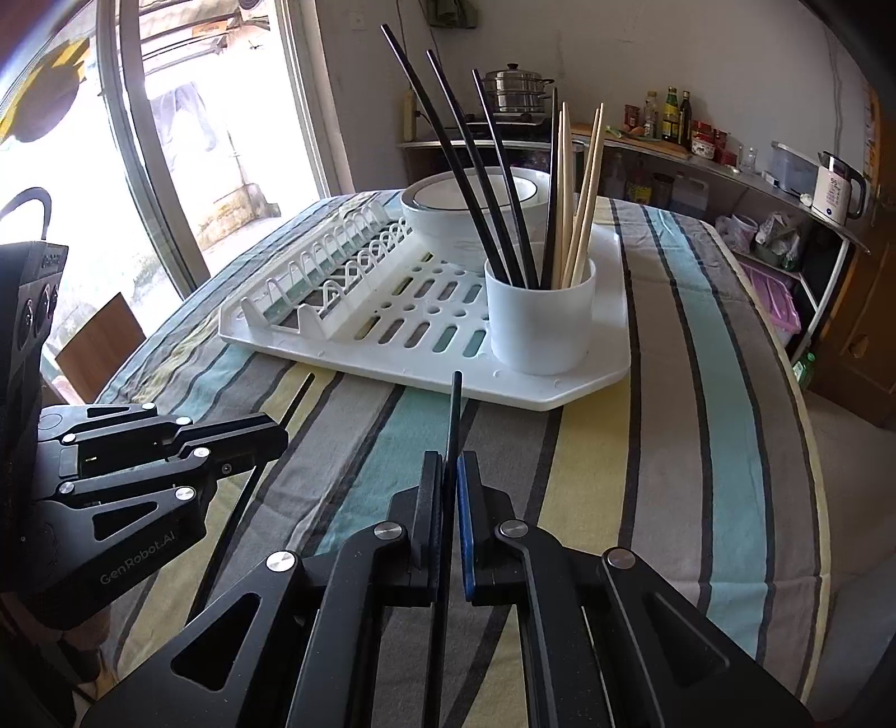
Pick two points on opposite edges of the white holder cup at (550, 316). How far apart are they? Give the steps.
Actual size ≈ 5.6 cm
Edges: (488, 319), (592, 315)
Size in pixels = √((592 - 488)² + (319 - 315)²) = 104 px
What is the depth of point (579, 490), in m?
0.149
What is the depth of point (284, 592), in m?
0.053
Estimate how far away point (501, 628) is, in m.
0.111
